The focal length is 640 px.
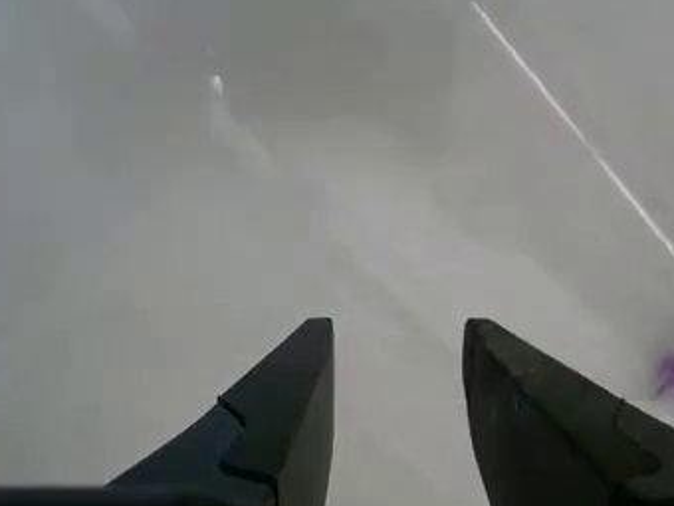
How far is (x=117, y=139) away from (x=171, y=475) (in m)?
0.163

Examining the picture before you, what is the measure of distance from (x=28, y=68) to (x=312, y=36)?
0.085 metres

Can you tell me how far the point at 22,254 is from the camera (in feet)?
0.712

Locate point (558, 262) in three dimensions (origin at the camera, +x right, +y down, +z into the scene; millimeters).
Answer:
(80, 4, 235)

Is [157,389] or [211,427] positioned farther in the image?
[157,389]

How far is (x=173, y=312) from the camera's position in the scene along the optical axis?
9.05 inches

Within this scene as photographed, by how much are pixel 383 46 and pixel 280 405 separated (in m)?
0.150

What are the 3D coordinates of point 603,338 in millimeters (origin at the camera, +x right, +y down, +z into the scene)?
(103, 33, 249)

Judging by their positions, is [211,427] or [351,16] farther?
[351,16]

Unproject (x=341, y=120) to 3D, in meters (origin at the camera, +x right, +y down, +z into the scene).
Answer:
(0.002, -0.042, 0.208)

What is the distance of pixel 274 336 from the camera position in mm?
237

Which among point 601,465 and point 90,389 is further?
point 90,389

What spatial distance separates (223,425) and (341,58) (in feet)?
0.500

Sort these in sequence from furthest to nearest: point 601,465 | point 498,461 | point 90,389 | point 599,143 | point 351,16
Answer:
point 90,389 → point 599,143 → point 351,16 → point 498,461 → point 601,465

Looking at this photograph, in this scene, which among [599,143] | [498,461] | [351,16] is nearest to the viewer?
[498,461]

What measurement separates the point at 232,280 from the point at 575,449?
17.1 centimetres

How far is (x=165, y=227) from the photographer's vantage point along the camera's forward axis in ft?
0.712

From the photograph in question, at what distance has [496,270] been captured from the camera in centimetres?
23.4

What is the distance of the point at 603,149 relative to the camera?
219 millimetres

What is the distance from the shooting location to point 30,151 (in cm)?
20.4

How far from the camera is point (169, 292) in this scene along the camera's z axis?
0.227m

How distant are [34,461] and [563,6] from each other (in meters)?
0.248

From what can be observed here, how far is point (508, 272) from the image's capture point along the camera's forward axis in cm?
23.4
